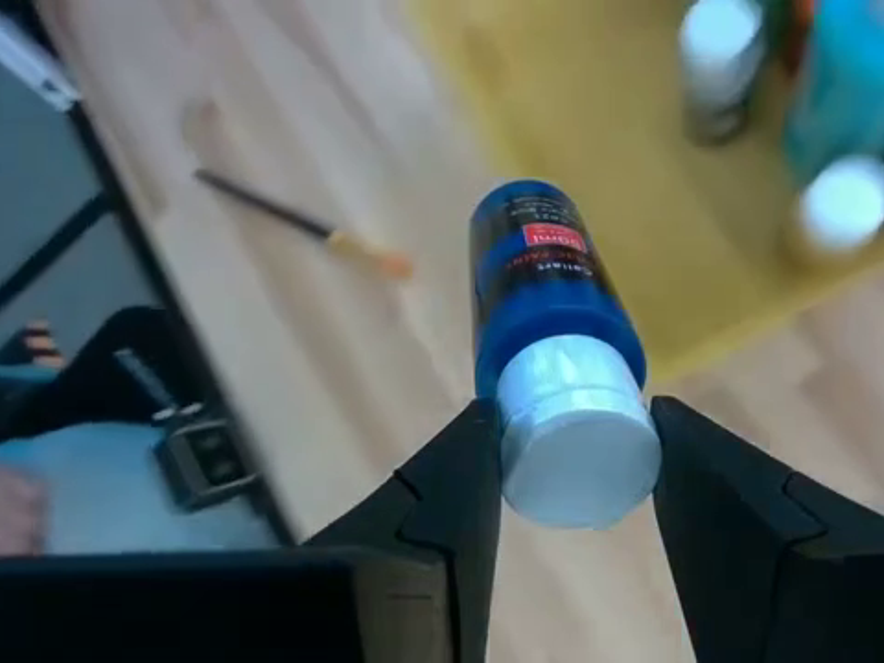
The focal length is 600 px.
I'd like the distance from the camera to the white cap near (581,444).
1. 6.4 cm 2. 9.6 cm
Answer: 2.
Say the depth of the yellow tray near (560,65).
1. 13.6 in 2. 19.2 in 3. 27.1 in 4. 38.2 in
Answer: 1.
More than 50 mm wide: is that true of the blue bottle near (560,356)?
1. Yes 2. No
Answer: 2.
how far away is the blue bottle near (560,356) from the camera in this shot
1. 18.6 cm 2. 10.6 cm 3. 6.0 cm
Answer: 2.
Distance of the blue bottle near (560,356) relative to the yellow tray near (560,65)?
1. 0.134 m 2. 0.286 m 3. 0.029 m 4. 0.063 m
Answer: 2.
